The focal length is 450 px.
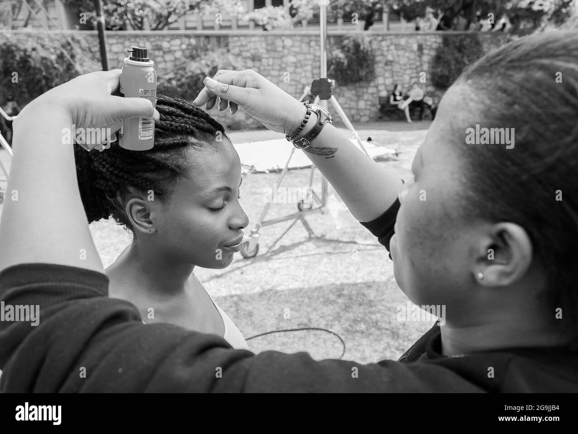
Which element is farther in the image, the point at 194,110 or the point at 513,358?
the point at 194,110

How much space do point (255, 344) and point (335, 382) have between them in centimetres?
235

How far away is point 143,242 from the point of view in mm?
1345

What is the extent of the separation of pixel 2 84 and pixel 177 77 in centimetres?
421

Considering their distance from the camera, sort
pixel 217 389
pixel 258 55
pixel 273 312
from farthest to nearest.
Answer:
pixel 258 55, pixel 273 312, pixel 217 389

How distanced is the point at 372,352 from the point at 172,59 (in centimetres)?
1162

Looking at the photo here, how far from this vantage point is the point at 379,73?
13627 mm

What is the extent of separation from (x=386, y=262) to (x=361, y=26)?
1726 centimetres

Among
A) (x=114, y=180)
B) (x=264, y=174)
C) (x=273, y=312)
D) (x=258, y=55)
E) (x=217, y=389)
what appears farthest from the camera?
(x=258, y=55)

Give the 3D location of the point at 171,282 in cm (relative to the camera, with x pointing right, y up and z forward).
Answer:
(-36, -20, 139)

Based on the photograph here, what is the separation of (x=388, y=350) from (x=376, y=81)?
39.7 feet

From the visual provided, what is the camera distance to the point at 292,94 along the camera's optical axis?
13.2 m

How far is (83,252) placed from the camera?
0.62m

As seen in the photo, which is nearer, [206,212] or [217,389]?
[217,389]

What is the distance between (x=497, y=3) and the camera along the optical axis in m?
14.4

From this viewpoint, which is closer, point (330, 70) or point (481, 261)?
point (481, 261)

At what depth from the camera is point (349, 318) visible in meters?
3.10

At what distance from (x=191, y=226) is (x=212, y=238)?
0.07 m

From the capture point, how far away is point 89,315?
578 mm

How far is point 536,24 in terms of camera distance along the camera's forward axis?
14.9 meters

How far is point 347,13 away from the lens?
1615 centimetres

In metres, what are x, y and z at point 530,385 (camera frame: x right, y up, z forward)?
(0.31, -0.22, 0.58)

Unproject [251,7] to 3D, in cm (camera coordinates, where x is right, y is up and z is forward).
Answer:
(-157, 879, 1887)
